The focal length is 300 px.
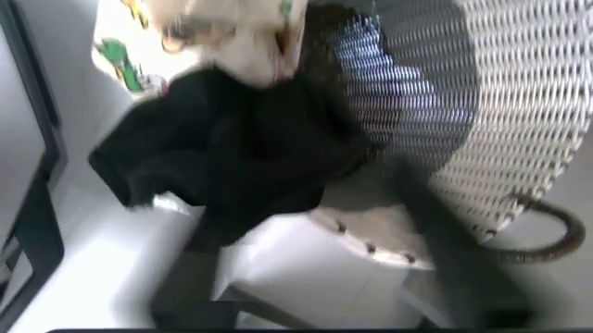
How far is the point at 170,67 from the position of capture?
17.7cm

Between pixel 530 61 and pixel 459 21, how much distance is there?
120mm

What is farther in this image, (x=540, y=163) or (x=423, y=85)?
(x=423, y=85)

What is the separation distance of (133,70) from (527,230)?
41.97 inches

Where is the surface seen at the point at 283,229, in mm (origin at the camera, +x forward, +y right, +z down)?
(773, -29, 165)

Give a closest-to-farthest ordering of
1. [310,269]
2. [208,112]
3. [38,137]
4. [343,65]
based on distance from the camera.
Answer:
[208,112] → [38,137] → [343,65] → [310,269]

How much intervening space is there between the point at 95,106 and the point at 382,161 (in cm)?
54.3

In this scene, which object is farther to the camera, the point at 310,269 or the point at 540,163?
the point at 310,269

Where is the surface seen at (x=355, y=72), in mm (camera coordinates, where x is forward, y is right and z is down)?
(681, 139, -213)

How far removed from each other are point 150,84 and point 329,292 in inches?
33.52

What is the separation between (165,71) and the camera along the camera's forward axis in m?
0.180

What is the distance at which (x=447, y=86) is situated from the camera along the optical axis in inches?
22.13

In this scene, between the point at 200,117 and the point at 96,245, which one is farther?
the point at 96,245

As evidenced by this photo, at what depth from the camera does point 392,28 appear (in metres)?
0.542

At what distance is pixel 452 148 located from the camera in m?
0.518

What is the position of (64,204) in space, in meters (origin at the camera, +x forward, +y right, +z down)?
(0.535, -0.417, 0.071)

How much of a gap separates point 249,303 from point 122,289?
0.283 meters

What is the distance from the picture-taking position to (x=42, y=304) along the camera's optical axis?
0.553 meters

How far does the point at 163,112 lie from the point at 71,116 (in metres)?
0.446

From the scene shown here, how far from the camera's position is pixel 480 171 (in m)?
0.434

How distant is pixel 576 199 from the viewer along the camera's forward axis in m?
0.820

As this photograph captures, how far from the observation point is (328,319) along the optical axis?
0.918 meters

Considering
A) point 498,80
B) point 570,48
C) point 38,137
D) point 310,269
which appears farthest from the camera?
point 310,269
